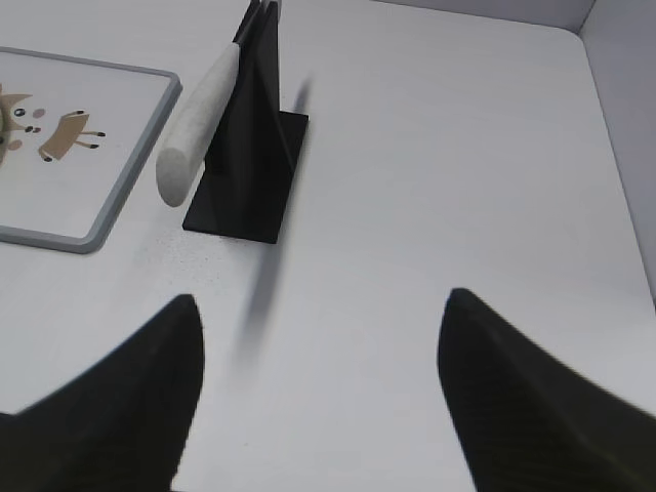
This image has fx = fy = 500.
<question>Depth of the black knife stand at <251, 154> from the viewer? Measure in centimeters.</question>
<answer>Maybe 39.7 centimeters.</answer>
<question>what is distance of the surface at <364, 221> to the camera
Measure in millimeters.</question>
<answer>The depth is 428 millimeters.</answer>
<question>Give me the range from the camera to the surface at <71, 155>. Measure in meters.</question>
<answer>Around 0.442 meters.</answer>
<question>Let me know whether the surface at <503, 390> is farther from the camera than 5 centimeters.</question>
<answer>Yes</answer>
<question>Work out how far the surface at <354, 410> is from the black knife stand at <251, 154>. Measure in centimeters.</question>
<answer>It comes to 20.5 centimeters.</answer>
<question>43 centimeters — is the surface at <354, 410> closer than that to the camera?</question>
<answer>Yes</answer>
